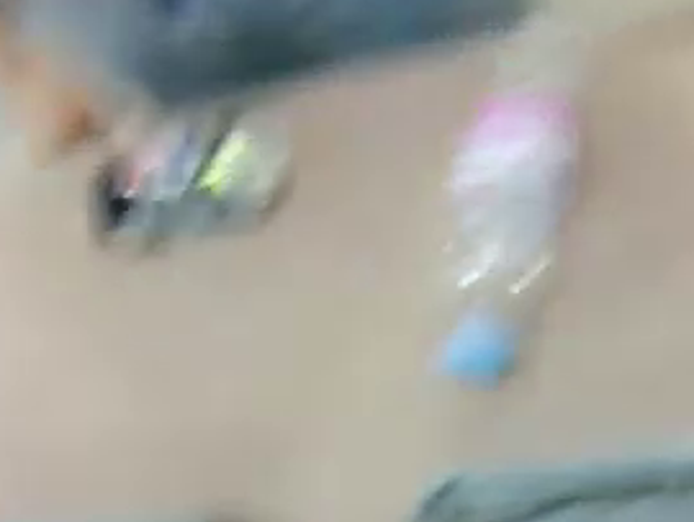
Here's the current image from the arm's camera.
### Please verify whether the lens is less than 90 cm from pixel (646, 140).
Yes.

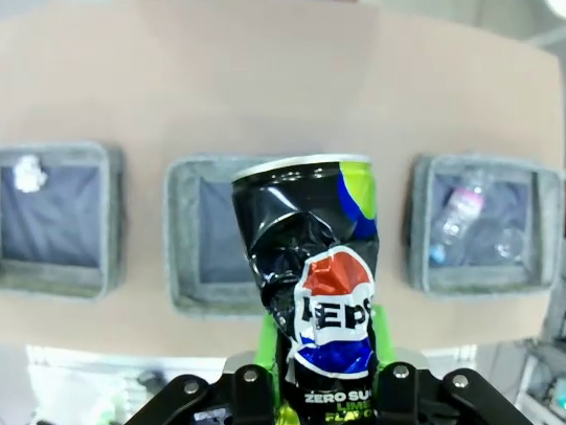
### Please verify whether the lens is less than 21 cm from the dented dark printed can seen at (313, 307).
Yes.

